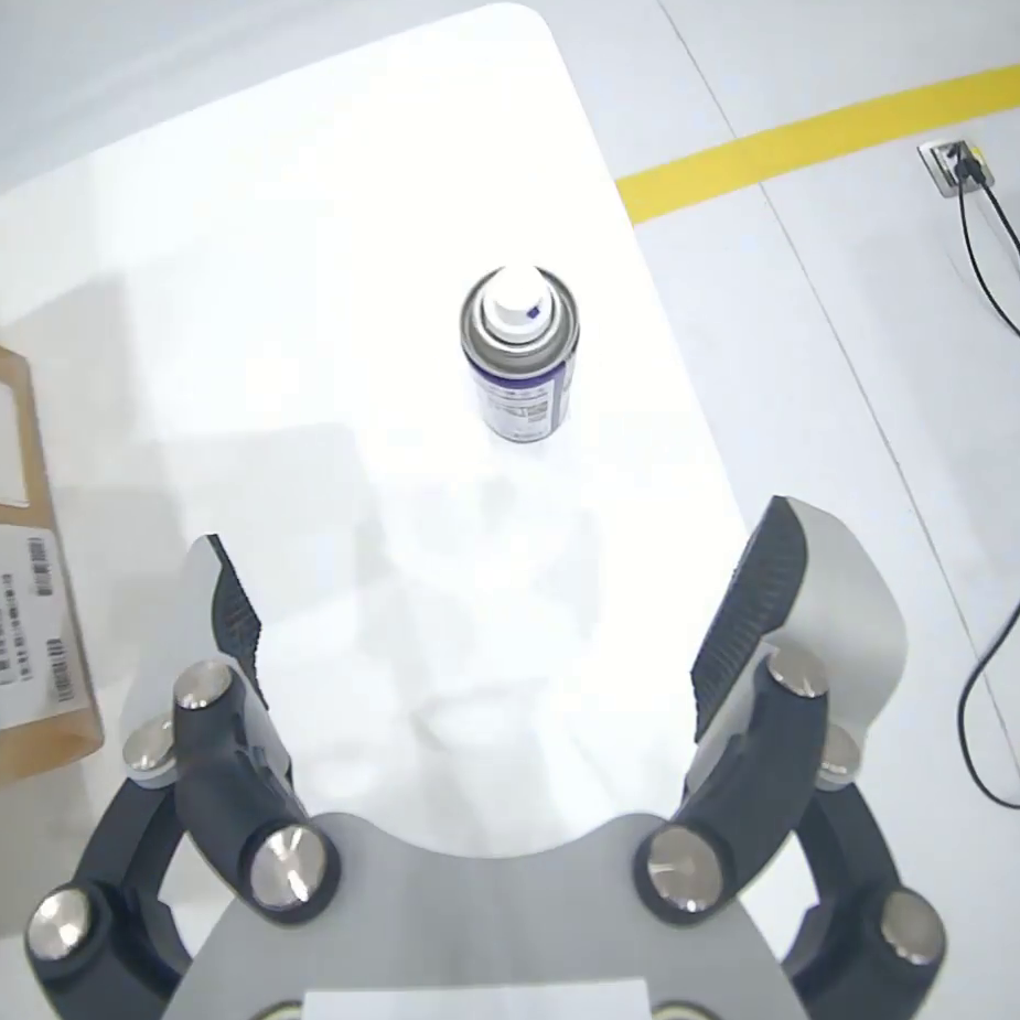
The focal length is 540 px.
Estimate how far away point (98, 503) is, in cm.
28.9
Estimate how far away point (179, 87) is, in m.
1.10
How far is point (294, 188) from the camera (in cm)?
30.2
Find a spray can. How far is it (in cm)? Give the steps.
Position in the image: (519, 351)
Edges: (463, 354), (576, 354)
Span in the image = 576 - 463 = 113 px
Real span ≈ 4.0 cm
Depth = focal length × real span / span in the image = 540 × 4.0 / 113 = 19.1 cm
